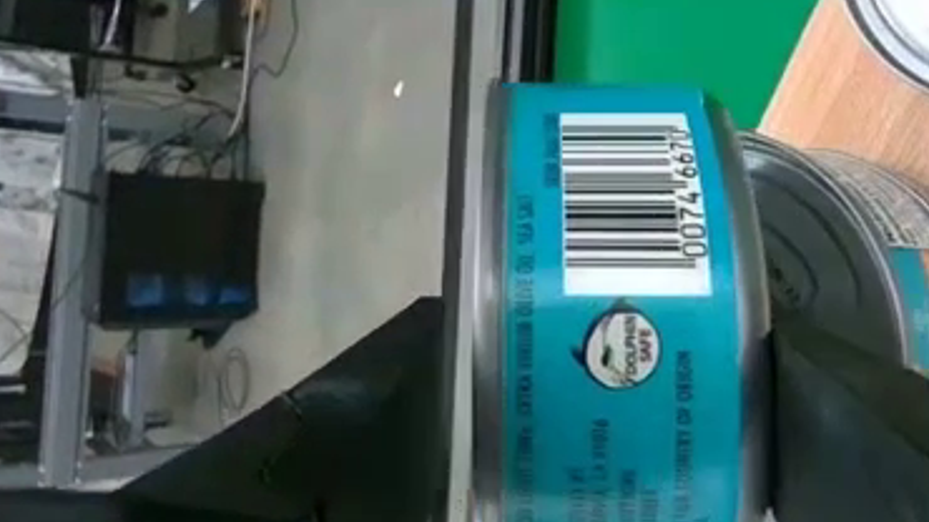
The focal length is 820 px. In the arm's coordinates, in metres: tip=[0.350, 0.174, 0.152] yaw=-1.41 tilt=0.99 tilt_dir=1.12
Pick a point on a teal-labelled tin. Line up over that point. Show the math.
Teal-labelled tin: pixel (613, 382)
Where the gripper would land: (898, 319)
Gap right in the image ≈ 0.016 m, ignoring height (the point only appears left of the landing spot because of the viewpoint)
Gap up in the image ≈ -0.006 m
Image right, in the arm's axes = (cos(yaw), sin(yaw)) = (cos(-1.41), sin(-1.41)) = (0.160, -0.987)
Image up, in the arm's axes = (-sin(yaw), cos(yaw)) = (0.987, 0.160)
Move = gap right × image right + gap up × image up = 0.016 × (0.160, -0.987) + (-0.006) × (0.987, 0.160) = (-0.003, -0.017) m
New position = tip + move = (0.350, 0.174) + (-0.003, -0.017) = (0.347, 0.157) m
Distance to move = √((-0.003)² + (-0.017)²) = 0.017 m
Lined up before moving (within 0.02 m)? 0.017 < 0.02, so yes
